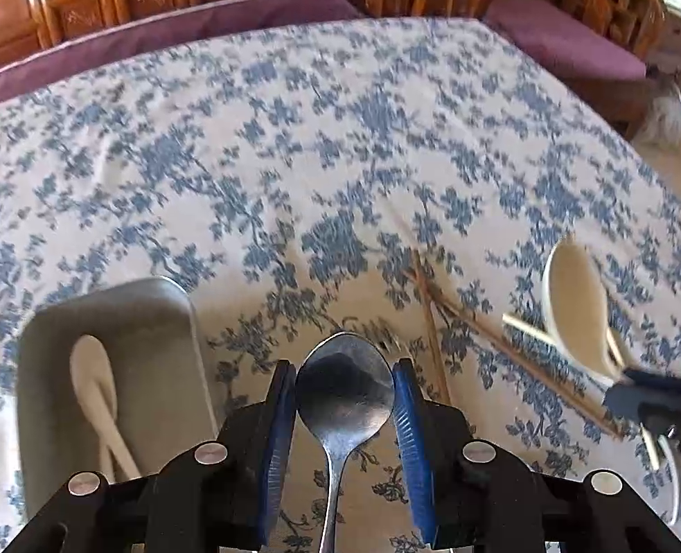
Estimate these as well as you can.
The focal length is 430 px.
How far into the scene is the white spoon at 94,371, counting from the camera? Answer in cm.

23.7 centimeters

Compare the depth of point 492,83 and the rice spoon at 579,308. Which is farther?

point 492,83

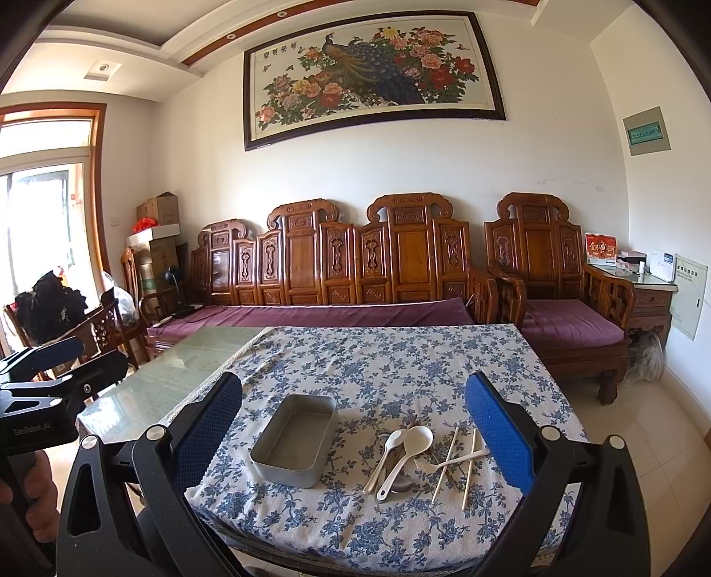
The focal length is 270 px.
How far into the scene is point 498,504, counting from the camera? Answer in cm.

29.1 centimeters

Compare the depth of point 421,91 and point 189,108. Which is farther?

point 189,108

